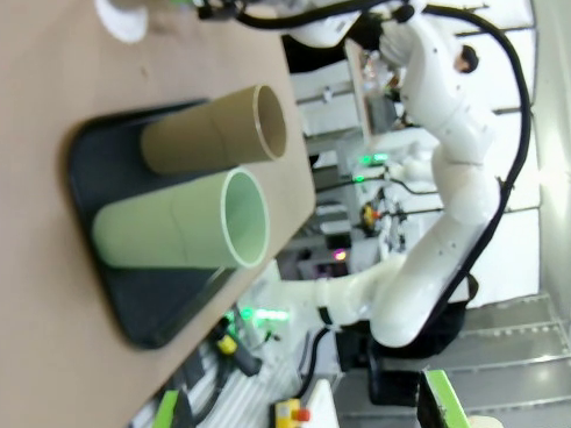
The distance from the mint cup at (205, 222) to the black tray at (152, 300) is 18.8cm.
From the image, the width of the mint cup at (205, 222) is estimated at 7.2cm.
Measured from the camera, the mint cup at (205, 222) is 33.1cm away.
